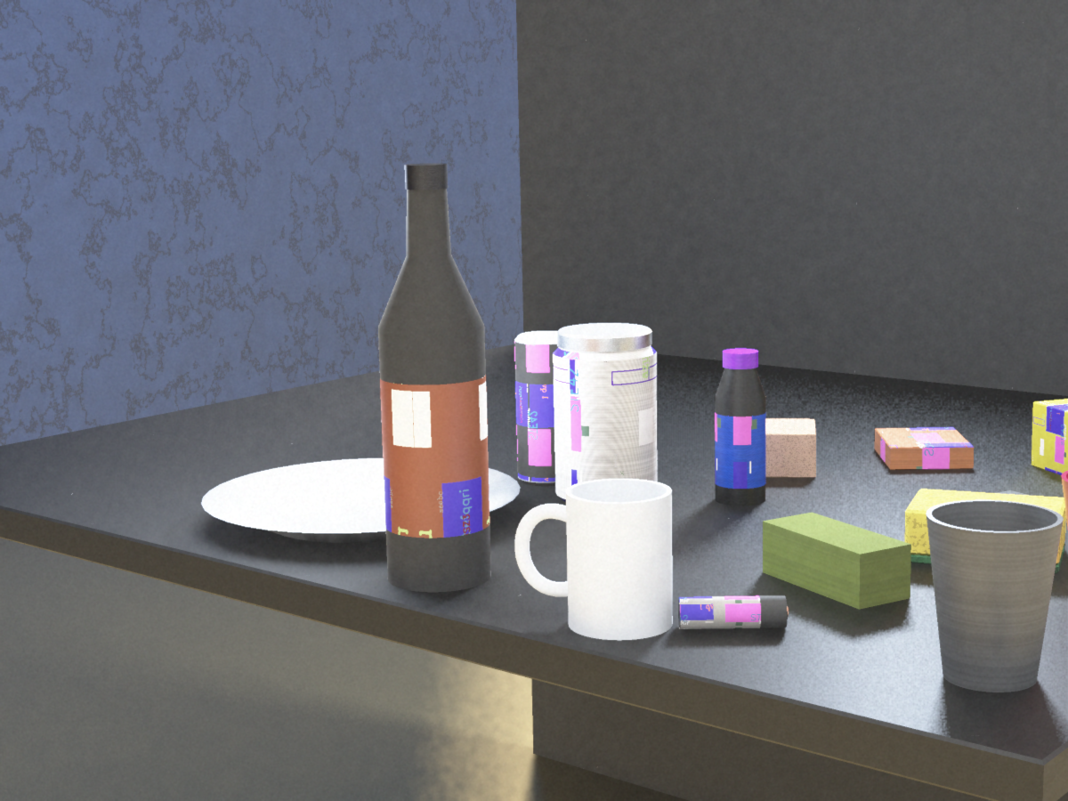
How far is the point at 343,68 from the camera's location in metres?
5.06

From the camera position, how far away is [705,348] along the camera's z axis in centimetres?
221.7

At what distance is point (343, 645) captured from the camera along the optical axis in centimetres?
303.4

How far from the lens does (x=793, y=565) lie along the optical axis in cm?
122.3

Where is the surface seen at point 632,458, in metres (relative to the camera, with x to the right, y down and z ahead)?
(0.083, 0.049, 1.444)

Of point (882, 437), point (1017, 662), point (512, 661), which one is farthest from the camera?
point (882, 437)

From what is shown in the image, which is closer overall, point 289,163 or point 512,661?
point 512,661

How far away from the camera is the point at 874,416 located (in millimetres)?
1819

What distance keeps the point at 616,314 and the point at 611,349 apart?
0.88m

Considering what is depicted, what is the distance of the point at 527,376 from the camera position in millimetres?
1522

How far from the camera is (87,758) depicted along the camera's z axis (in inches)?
100.20

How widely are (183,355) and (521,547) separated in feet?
11.33

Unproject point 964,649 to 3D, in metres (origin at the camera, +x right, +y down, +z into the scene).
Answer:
(0.251, 0.145, 1.004)

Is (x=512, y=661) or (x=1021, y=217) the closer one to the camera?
(x=512, y=661)

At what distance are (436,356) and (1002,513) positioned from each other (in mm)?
396

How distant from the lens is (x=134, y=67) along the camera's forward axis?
423.1 centimetres

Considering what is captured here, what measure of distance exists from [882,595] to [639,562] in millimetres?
186
